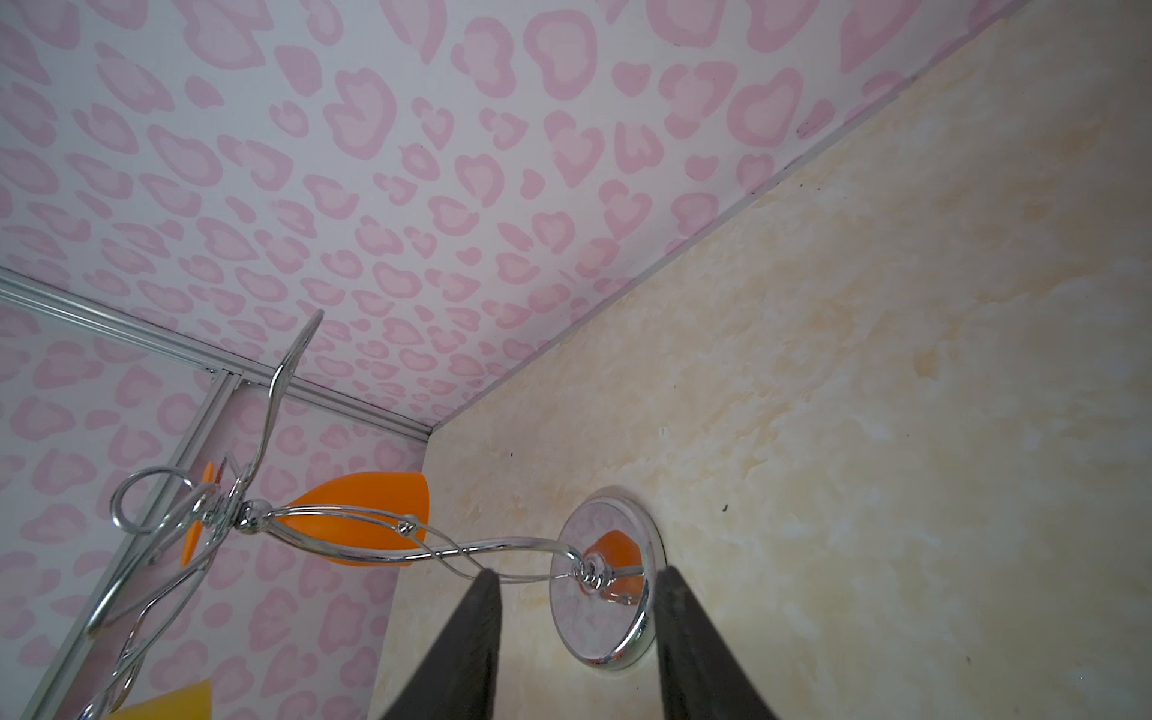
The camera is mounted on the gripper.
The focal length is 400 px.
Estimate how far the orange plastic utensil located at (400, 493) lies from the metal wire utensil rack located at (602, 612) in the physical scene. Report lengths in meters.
0.216 m
